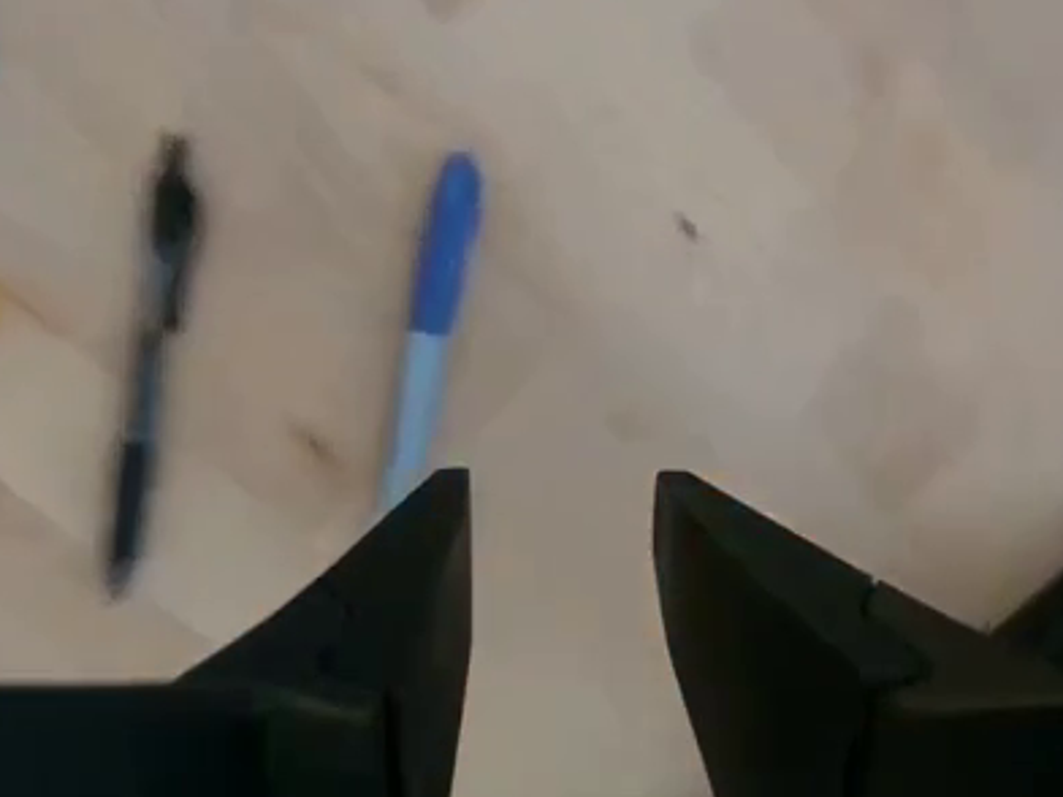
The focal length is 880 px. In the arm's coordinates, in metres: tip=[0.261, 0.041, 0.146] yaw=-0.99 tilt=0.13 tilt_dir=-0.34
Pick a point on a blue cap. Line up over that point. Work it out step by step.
Blue cap: at (424, 318)
Spot straight below the gripper: (455, 275)
Gap right in the image: about -0.009 m
Gap up in the image: about -0.012 m
Image right, in the arm's axes = (cos(yaw), sin(yaw)) = (cos(-0.99), sin(-0.99)) = (0.549, -0.836)
Image up, in the arm's axes = (-sin(yaw), cos(yaw)) = (0.836, 0.549)
Move = gap right * image right + gap up * image up = -0.009 * (0.549, -0.836) + (-0.012) * (0.836, 0.549) = (-0.015, 0.001) m
New position = tip + move = (0.261, 0.041) + (-0.015, 0.001) = (0.246, 0.042) m
Distance to move = sqrt((-0.015)^2 + 0.001^2) = 0.015 m
Lined up to begin with (within 0.02 m)? 0.015 < 0.02, so yes
